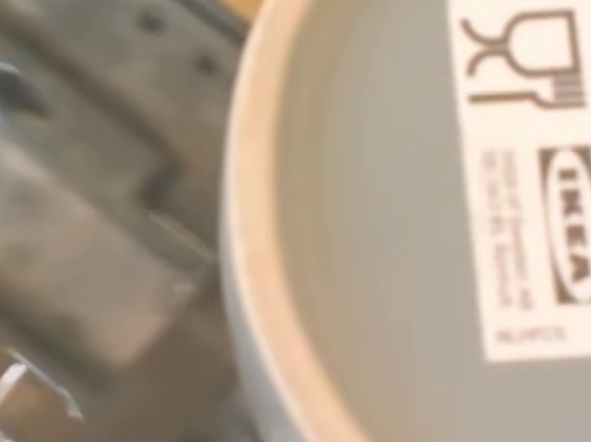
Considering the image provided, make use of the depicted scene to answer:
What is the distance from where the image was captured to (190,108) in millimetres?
288

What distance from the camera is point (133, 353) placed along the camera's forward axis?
276mm

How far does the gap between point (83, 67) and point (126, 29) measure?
0.051 feet

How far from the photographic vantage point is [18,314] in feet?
0.910

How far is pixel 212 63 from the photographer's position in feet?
0.956

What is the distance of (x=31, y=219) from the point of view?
0.283m

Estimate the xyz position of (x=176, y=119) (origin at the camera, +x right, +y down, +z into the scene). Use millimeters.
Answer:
(-32, -27, 287)

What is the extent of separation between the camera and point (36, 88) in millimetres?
291

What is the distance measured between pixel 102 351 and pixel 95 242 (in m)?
0.028

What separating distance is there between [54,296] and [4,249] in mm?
18

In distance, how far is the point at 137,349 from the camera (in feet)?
0.905

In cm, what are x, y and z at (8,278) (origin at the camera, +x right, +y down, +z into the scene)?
(-7.4, 1.5, 28.0)

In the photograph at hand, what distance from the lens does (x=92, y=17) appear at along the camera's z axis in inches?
11.57

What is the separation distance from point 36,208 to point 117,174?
0.073ft

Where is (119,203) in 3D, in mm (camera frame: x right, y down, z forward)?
(-46, -5, 283)

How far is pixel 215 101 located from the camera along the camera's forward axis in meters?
0.289
